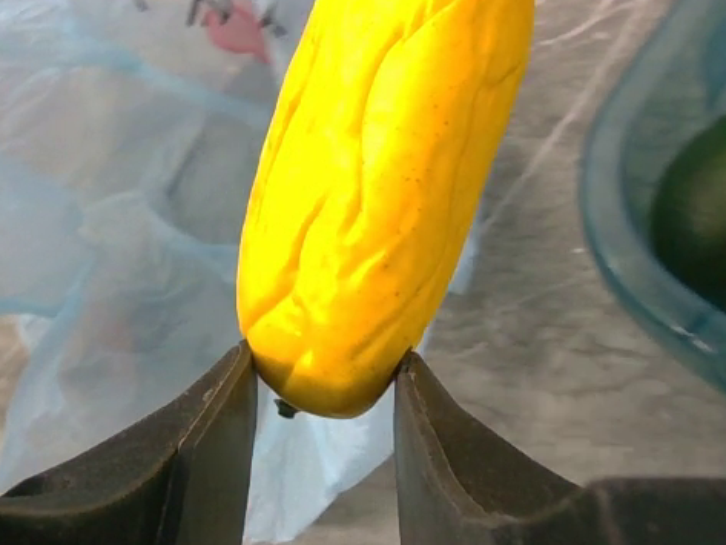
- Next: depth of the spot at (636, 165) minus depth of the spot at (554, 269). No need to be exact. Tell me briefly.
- Close to -7 cm.
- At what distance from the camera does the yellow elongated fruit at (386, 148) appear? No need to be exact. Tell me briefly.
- 12 cm.
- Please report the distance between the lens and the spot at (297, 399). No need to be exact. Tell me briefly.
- About 14 cm from the camera.
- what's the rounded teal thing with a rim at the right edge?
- a tub or bowl
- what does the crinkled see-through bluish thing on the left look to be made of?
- thin plastic film
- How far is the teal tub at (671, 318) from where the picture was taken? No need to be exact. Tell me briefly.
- 23 cm, roughly.
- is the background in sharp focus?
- no, it's blurry
